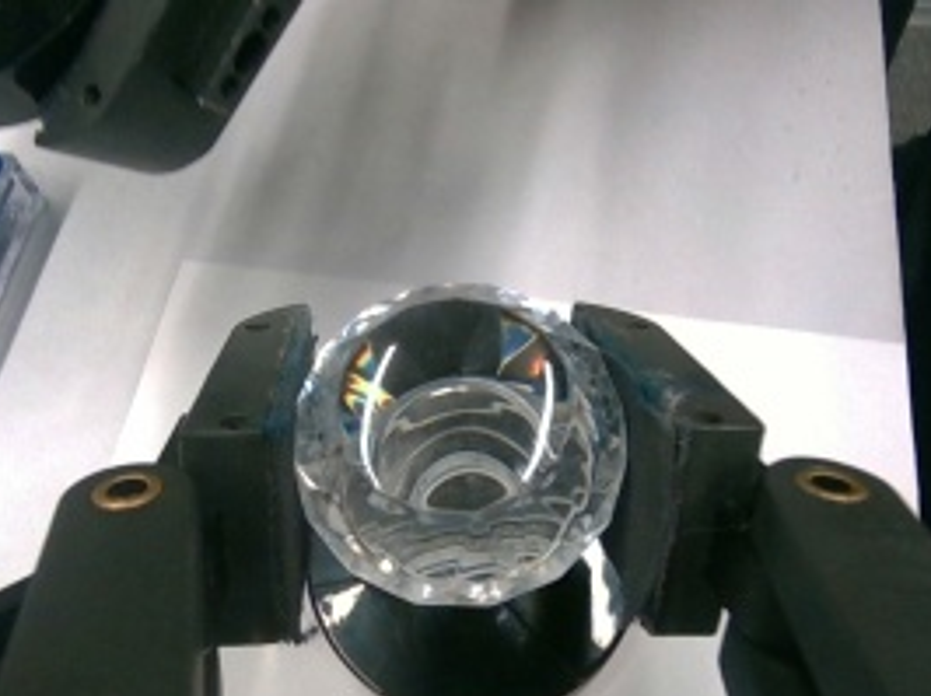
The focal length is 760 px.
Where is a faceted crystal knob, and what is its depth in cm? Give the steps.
Location: (460, 417)
Edges: (460, 288), (460, 603)
Size in pixels = 603 - 288 = 315 px
Real size ≈ 4.0 cm
Distance from the camera = focal length × real size / size in pixels = 760 × 4.0 / 315 = 9.7 cm
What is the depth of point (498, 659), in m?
0.10
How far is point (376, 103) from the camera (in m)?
0.18
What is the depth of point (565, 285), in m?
0.16
